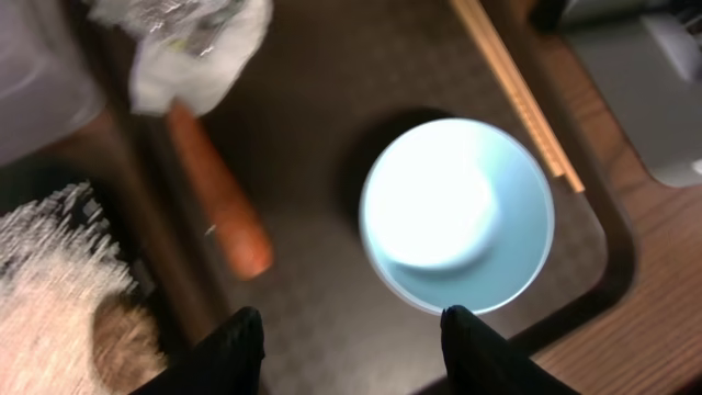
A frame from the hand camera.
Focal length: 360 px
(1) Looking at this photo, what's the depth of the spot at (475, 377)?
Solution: It's roughly 73 millimeters from the lens.
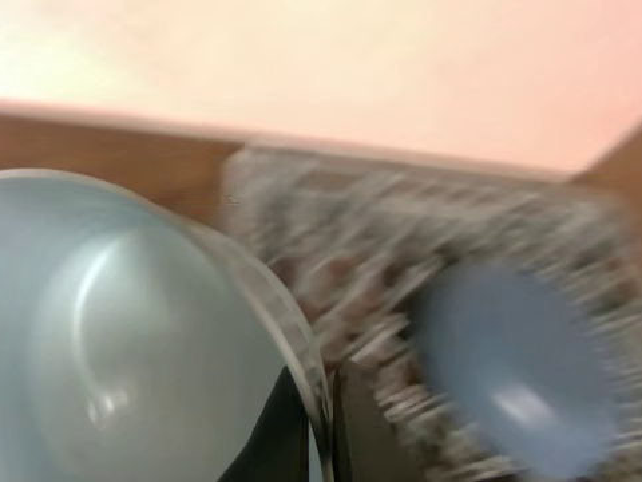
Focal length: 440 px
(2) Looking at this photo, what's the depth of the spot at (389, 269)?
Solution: It's roughly 464 millimeters from the lens.
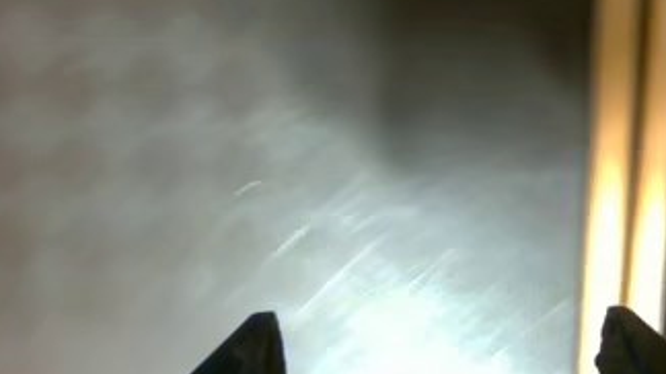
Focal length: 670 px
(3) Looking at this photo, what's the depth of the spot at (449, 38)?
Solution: It's roughly 130 millimeters from the lens.
